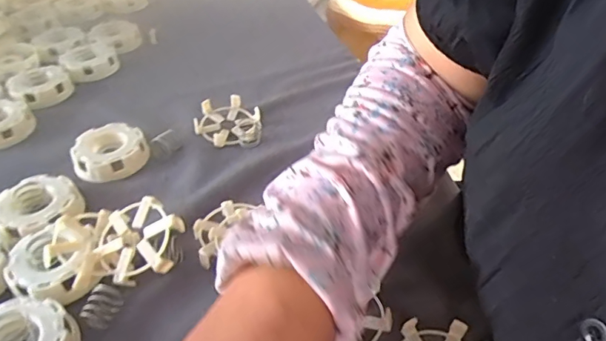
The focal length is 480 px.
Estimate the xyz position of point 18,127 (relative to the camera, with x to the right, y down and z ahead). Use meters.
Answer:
(-0.288, -0.043, 0.487)

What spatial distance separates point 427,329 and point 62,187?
0.310 metres

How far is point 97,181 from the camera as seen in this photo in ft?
1.443

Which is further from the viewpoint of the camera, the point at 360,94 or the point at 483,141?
the point at 360,94

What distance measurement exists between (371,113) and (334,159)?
2.08 inches

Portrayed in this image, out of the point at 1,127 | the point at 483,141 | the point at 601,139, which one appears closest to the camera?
the point at 601,139

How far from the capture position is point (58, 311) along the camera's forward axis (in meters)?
0.314

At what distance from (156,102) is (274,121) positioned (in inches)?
5.84

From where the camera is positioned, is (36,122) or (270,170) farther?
(36,122)

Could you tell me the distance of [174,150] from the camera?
0.468 metres

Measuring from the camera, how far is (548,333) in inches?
7.81

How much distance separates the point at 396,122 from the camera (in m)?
0.307

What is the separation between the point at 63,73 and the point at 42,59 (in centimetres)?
7.4

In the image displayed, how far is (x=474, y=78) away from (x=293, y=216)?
0.559 ft

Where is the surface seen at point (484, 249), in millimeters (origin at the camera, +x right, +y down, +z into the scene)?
(88, 38, 234)

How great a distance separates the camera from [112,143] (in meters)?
0.467

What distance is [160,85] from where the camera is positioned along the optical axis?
0.581 meters

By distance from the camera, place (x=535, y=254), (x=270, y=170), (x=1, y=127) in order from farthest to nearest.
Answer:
1. (x=1, y=127)
2. (x=270, y=170)
3. (x=535, y=254)

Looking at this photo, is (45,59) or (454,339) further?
(45,59)

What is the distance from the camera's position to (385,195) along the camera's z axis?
0.901 ft

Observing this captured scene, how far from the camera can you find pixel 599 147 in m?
0.192

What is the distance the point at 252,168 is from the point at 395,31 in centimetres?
16.9

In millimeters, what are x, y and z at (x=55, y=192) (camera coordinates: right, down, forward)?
(-207, 18, 402)
